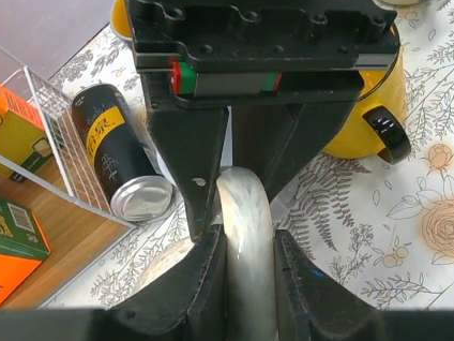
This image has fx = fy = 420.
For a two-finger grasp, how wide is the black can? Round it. 5 centimeters
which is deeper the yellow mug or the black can the black can
